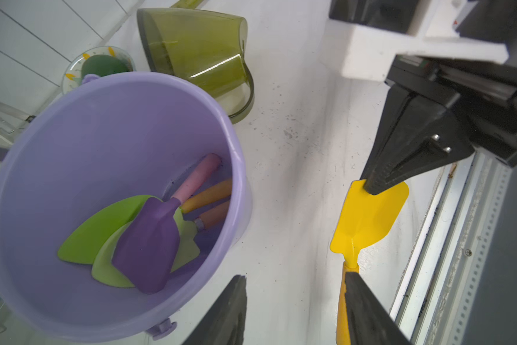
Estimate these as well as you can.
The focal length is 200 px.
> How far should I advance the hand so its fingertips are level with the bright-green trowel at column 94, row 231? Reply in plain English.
The gripper's remaining advance to be level with the bright-green trowel at column 94, row 231 is 9.0 centimeters.
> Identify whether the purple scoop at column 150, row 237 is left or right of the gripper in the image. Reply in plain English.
The lateral correction needed for the purple scoop at column 150, row 237 is to the left.
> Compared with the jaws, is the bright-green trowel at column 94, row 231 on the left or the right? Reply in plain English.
The lateral correction needed for the bright-green trowel at column 94, row 231 is to the left.
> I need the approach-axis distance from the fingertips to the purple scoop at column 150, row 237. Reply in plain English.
For the fingertips to be even with the purple scoop at column 150, row 237, the arm must advance 9.6 centimeters.
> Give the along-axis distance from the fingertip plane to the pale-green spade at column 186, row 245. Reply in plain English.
The remaining forward travel before the fingers are even with the pale-green spade at column 186, row 245 is 11.6 centimeters.
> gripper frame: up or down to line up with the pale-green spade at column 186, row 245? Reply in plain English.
To aim directly at the pale-green spade at column 186, row 245, the end effector must shift, in its own frame, down.
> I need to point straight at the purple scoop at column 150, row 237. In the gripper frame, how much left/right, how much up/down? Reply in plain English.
To line the gripper up with the purple scoop at column 150, row 237 in its own frame, it should move 14.9 centimeters to the left and 6.8 centimeters down.
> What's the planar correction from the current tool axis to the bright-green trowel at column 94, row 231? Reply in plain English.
To line the gripper up with the bright-green trowel at column 94, row 231 in its own frame, it should move 19.7 centimeters to the left and 5.4 centimeters down.
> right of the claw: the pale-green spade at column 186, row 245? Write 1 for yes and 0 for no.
0
